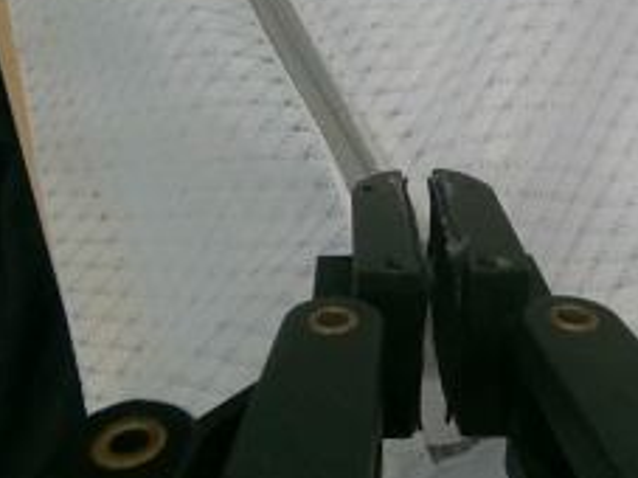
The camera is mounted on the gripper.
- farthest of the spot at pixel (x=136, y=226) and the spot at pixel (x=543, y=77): the spot at pixel (x=136, y=226)
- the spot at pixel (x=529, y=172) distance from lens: 13 centimetres
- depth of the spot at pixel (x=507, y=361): 8 centimetres
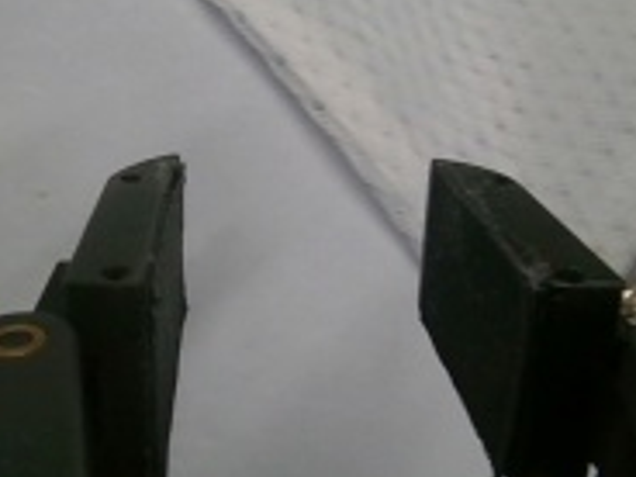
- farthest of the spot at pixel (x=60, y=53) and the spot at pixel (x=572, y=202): the spot at pixel (x=572, y=202)
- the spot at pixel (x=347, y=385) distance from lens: 15 centimetres
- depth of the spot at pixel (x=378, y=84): 17 centimetres
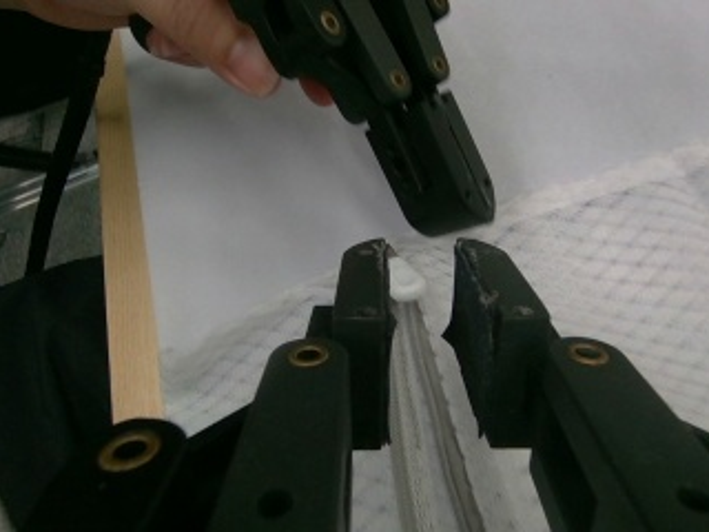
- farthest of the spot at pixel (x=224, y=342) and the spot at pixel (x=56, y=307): the spot at pixel (x=56, y=307)
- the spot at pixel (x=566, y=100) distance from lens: 19 centimetres
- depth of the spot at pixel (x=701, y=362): 13 centimetres
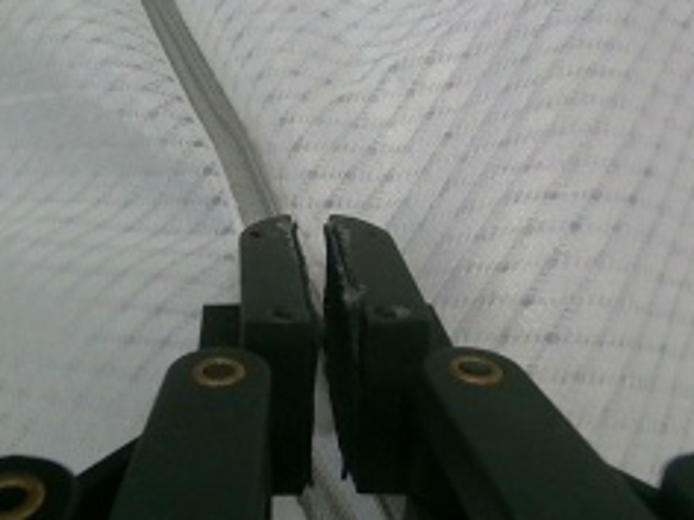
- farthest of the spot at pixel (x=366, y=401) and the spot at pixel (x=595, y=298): the spot at pixel (x=595, y=298)
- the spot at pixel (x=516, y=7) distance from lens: 15 centimetres
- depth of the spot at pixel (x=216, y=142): 15 centimetres
